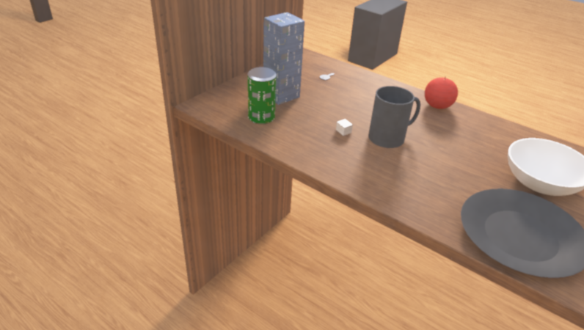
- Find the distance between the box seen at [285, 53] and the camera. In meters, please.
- 1.136 m
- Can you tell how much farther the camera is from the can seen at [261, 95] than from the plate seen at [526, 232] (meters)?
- 0.209 m
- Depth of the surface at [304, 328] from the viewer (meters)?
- 1.535 m
